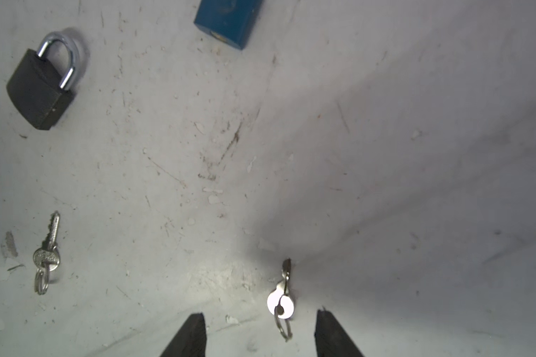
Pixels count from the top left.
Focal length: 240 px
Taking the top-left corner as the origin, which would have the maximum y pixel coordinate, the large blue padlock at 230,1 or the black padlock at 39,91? the black padlock
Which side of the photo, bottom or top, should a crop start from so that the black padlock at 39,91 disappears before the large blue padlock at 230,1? bottom
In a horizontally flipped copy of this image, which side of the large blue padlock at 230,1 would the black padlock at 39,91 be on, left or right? right
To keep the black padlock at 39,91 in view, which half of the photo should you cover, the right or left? right
